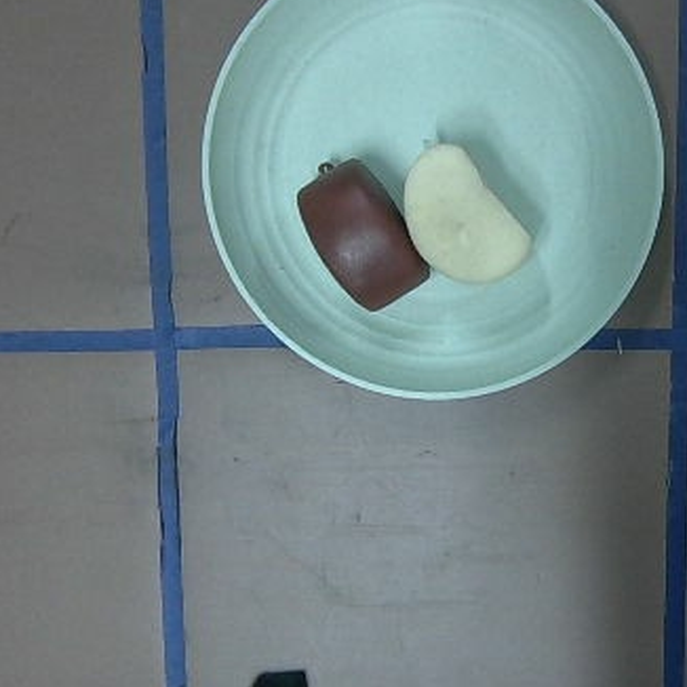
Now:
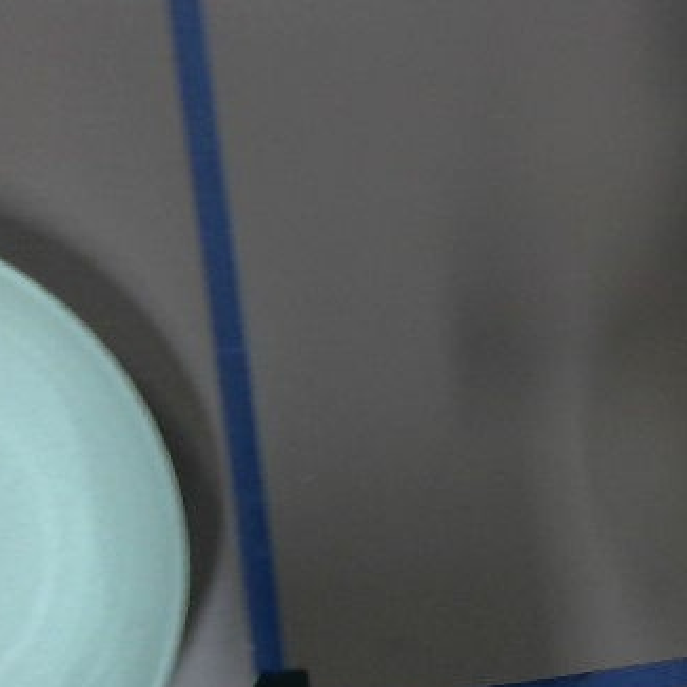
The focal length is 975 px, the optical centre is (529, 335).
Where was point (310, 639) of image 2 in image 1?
out of view
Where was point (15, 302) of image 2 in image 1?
[568, 16]
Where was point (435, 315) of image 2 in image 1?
out of view
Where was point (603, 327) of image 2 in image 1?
out of view
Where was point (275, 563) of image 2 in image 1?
out of view
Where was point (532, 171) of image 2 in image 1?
out of view
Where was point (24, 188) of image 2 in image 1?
out of view
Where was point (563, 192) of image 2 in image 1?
out of view
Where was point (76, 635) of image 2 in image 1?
[568, 251]
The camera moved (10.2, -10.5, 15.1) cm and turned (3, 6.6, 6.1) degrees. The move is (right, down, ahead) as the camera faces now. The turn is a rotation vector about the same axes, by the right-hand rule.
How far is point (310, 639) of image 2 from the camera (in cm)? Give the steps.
In image 1: out of view, so can't triangulate
Depth by eye ≈ 31.0 cm
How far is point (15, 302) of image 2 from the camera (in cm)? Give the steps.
In image 1: (568, 16)
Lens distortion: small
With the camera's turn undone = (568, 16) rotated by (-3, -6.6, -6.1) degrees = (425, 74)
Shift in x = 425 - 15 = 410 px
Pixels from centre = 425 - 529 = -104 px
Depth = (focal length × move right - pixels from centre × move ahead) / shift = (975 × 10.2 - (-104) × 15.1) / 410 = (9945 - (-1570.4)) / 410 = 11515.4 / 410 = 28.1 cm
